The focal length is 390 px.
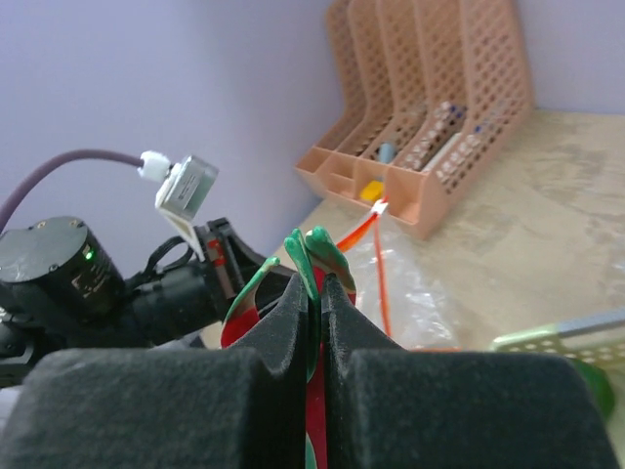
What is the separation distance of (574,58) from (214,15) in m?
0.57

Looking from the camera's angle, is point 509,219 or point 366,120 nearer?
point 509,219

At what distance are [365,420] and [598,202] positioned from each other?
0.58 metres

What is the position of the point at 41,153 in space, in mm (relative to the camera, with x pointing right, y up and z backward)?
(-424, 131, -578)

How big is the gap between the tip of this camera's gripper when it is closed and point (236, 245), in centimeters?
16.2

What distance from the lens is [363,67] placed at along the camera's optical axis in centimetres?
73.3

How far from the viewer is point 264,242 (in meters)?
0.83

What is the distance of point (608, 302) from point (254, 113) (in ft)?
2.07

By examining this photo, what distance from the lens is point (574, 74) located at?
56.7 centimetres

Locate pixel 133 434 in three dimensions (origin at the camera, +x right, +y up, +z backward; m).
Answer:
(-0.015, -0.016, -0.030)

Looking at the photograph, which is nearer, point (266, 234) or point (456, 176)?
point (456, 176)

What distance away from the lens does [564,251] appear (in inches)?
18.69

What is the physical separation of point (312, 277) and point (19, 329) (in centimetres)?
25.5

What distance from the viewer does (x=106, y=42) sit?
1.906 feet

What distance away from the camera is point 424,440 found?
3.0 centimetres

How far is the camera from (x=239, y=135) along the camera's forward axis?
2.418 feet

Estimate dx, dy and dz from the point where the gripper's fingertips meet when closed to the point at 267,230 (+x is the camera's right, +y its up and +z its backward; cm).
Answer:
(-11.1, 3.6, -68.0)

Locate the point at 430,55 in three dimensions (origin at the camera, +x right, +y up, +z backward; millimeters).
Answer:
(177, 294, -606)

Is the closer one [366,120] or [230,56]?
[230,56]

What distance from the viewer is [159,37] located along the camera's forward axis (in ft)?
2.02

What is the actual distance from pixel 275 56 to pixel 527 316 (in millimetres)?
615

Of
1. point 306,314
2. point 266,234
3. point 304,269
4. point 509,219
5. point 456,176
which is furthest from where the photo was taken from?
point 266,234

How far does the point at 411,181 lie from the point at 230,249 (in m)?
0.40

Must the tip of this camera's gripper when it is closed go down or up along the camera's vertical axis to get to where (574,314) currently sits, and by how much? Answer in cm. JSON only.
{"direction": "down", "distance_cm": 6.8}

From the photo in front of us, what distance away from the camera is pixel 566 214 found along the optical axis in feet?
1.65

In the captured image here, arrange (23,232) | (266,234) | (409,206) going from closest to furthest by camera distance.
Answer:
(23,232)
(409,206)
(266,234)

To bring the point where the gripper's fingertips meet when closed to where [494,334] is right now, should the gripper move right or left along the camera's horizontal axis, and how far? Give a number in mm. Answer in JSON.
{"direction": "right", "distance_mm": 213}
